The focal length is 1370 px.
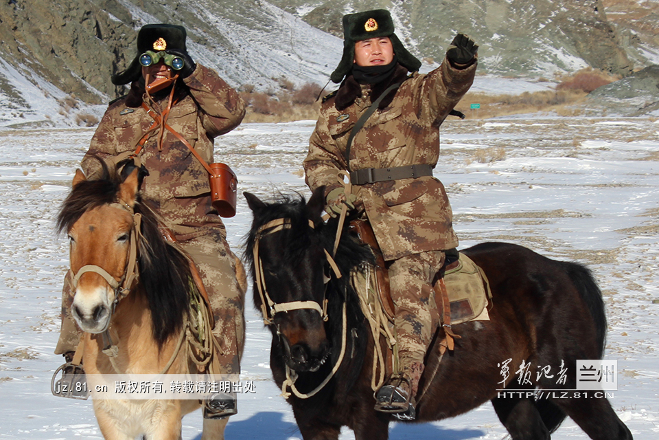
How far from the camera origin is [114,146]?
29.6ft

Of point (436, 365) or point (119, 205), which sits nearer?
point (119, 205)

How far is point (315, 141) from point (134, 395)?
7.89ft

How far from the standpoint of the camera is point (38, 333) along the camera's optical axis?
14.6 m

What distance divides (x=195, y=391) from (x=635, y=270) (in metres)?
12.9

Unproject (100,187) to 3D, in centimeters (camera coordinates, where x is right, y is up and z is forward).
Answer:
(-114, 16, 681)

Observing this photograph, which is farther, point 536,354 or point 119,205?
point 536,354

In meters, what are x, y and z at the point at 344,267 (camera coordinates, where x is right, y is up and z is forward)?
(0.09, -0.27, 7.75)

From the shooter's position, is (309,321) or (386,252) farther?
(386,252)

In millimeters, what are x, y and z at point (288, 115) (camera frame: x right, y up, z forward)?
(-2315, 5933, 77562)

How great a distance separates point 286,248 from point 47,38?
243 ft

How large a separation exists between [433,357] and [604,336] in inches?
74.0

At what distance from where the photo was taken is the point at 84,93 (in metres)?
73.4

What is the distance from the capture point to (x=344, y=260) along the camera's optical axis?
7730 millimetres

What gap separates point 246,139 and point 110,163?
42642 millimetres

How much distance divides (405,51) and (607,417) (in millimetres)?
2649

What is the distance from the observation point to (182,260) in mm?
7957

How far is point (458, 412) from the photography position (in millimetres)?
8547

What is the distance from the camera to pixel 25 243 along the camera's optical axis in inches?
896

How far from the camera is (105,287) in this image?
6.09 m

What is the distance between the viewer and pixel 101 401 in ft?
23.5
